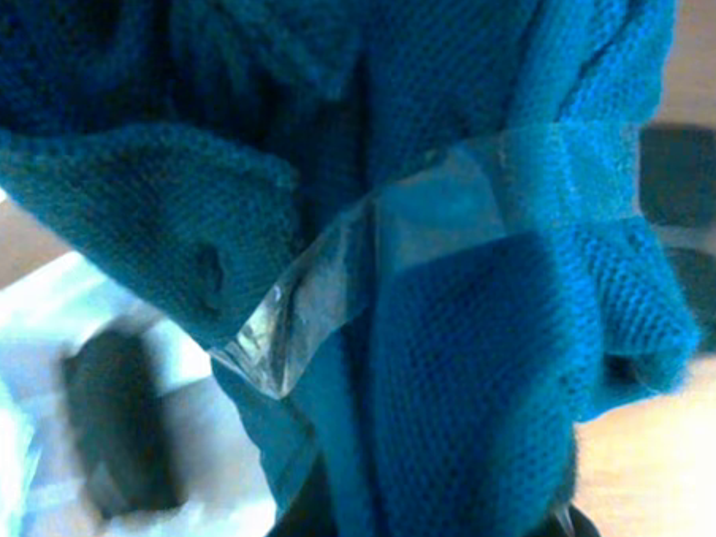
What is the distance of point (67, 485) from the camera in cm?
62.9

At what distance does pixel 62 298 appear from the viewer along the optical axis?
55.8cm

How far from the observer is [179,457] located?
21.42 inches

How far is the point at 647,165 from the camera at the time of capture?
0.35m

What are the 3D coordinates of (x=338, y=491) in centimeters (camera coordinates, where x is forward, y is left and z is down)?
(6.7, 0.2, 2.9)

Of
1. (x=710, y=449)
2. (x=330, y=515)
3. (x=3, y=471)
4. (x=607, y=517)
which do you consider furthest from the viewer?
(x=3, y=471)

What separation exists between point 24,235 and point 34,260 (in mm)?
42

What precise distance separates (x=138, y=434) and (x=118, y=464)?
32 millimetres

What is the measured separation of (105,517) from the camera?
55.2 cm

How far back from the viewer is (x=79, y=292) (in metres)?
0.56

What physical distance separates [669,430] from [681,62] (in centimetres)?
25.4

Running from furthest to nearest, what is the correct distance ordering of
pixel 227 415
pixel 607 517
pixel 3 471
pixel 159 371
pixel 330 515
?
pixel 3 471 → pixel 159 371 → pixel 227 415 → pixel 607 517 → pixel 330 515

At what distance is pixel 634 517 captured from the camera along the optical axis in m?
0.34

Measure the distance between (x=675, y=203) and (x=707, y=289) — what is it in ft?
0.20

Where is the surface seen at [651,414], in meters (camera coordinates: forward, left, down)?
(0.342, -0.202, 0.100)

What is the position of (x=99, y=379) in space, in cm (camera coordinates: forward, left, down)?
(52.7, 25.7, 11.0)

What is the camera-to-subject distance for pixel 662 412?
1.110 ft

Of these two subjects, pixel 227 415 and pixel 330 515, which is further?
pixel 227 415

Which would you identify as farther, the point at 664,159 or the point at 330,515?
the point at 664,159

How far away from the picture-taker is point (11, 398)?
2.214 feet

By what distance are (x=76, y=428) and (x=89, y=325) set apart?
12.0cm

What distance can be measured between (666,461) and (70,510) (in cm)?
63.6
